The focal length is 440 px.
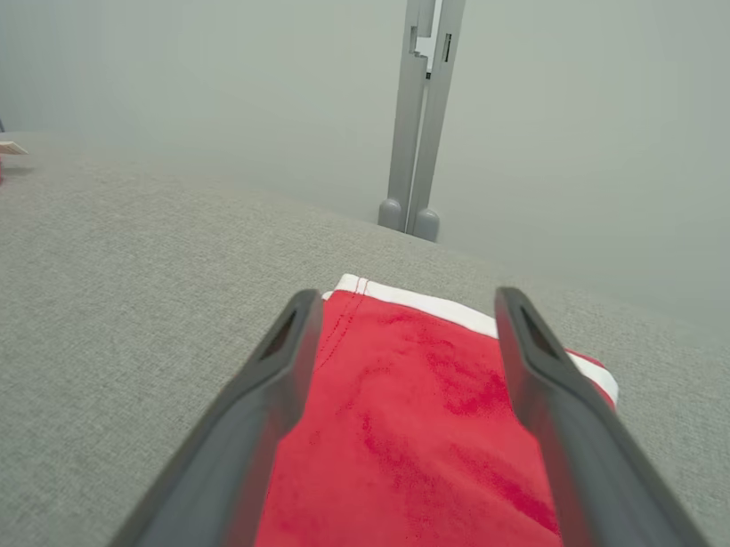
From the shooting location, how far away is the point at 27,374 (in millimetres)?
236

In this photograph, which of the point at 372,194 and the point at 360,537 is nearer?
the point at 360,537

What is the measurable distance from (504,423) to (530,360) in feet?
0.35

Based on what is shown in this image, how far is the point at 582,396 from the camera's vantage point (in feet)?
0.24

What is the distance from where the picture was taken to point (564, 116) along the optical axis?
56.9 centimetres

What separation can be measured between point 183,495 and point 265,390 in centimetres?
2.2

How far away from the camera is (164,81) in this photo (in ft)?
2.70

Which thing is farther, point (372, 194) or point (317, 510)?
point (372, 194)

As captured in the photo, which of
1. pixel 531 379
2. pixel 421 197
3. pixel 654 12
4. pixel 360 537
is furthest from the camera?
pixel 421 197

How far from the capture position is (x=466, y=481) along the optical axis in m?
0.15

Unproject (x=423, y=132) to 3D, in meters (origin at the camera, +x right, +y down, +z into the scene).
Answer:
(0.090, -0.216, 0.666)

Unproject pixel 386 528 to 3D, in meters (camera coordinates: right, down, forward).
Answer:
(0.007, 0.083, 0.144)

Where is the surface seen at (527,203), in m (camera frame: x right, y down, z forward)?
(0.246, -0.106, 0.652)

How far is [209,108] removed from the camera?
31.89 inches

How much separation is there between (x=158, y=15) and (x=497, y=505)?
89.3 cm

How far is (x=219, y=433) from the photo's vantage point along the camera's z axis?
0.07 m

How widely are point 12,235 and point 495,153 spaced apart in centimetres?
56.3

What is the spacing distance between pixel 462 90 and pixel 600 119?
18.8 cm

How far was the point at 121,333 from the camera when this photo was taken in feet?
0.86

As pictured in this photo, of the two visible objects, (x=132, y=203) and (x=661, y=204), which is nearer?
(x=132, y=203)

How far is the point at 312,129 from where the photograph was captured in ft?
2.43

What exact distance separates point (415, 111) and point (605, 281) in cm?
39.1

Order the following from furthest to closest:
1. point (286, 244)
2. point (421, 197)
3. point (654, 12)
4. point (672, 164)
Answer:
point (421, 197)
point (672, 164)
point (654, 12)
point (286, 244)
